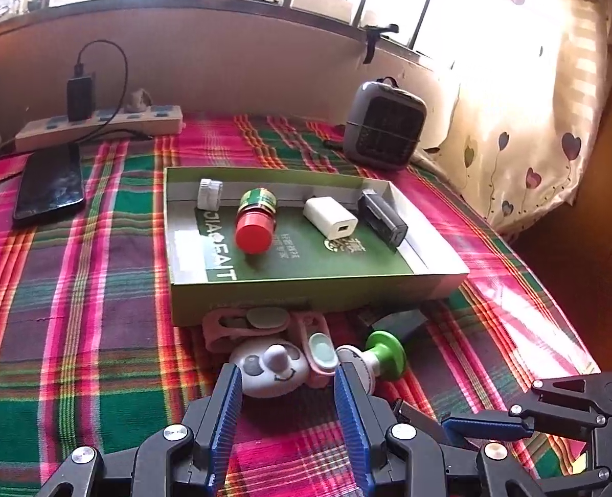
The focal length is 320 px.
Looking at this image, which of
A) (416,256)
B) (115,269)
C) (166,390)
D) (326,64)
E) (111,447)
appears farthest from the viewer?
(326,64)

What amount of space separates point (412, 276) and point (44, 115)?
1.945ft

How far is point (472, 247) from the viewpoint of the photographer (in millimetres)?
376

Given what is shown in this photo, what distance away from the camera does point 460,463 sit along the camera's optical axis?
6.1 cm

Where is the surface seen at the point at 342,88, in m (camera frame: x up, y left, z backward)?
(0.320, -0.075, -0.566)

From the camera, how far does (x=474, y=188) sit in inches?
24.91

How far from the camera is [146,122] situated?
0.37 metres

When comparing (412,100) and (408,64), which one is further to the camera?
(408,64)

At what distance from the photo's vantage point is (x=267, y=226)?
8.87 inches

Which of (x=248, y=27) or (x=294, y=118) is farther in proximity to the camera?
(x=294, y=118)

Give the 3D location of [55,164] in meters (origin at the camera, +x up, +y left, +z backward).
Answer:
(0.107, 0.275, -0.263)

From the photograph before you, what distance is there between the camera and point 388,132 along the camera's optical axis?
44.1 cm

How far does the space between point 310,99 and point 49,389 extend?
1.951 ft

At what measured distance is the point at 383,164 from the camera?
472 millimetres

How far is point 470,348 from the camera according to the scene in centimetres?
23.1

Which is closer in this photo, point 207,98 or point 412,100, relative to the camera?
point 412,100

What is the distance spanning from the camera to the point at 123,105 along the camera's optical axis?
39.2 cm

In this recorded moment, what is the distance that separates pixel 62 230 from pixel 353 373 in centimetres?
25.0

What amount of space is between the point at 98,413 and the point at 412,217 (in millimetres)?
316

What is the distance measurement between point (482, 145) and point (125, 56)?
0.71m

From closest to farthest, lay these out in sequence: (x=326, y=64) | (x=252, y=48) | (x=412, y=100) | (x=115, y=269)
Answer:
1. (x=115, y=269)
2. (x=412, y=100)
3. (x=252, y=48)
4. (x=326, y=64)

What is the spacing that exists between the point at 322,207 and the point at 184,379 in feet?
0.63

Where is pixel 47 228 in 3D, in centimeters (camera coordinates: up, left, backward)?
(2.6, 21.8, -20.2)
